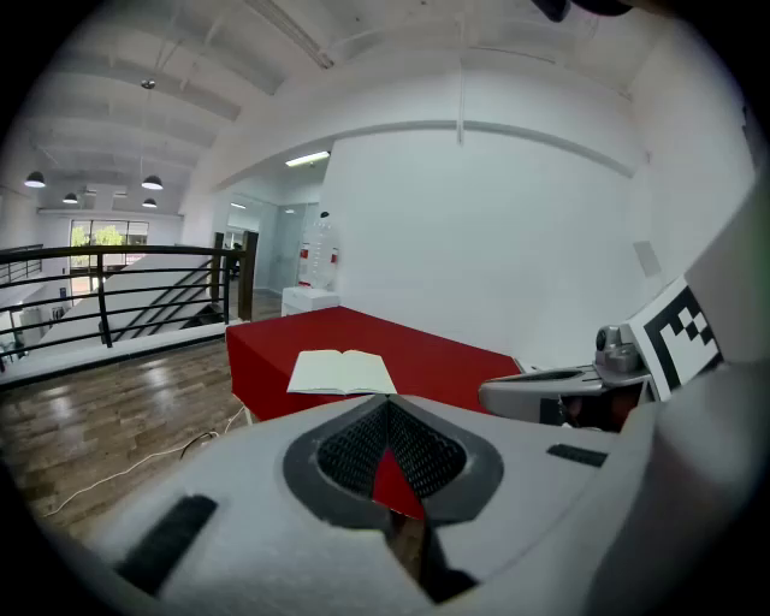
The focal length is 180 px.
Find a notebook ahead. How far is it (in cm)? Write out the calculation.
Location: (341, 373)
Opposite edges: (292, 372), (389, 372)
Size in the image = 389 − 292 = 97 px
True size ≈ 29.9 cm
Depth = focal length × true size / size in the image = 180 × 29.9 / 97 = 55.5 cm
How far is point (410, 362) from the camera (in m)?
0.70
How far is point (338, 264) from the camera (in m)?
1.32
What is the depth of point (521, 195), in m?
0.81
